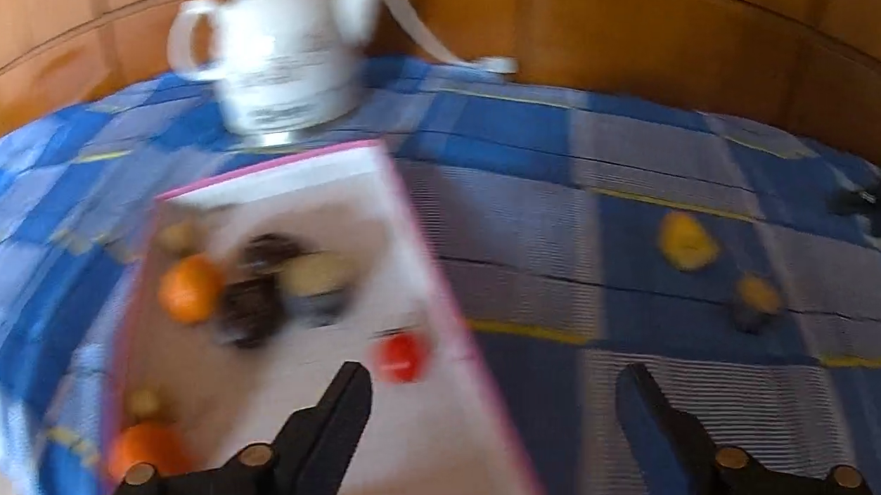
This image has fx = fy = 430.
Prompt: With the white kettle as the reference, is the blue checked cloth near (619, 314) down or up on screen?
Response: down

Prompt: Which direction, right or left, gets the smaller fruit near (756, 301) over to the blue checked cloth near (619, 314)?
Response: left

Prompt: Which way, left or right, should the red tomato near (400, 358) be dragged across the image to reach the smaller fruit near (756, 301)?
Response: right

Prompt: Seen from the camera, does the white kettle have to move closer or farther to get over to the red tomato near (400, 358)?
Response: closer

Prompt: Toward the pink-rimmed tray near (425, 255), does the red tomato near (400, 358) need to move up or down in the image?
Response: up

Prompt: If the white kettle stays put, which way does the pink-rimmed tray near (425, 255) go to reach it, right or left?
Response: left

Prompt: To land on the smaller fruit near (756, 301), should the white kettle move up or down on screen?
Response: down

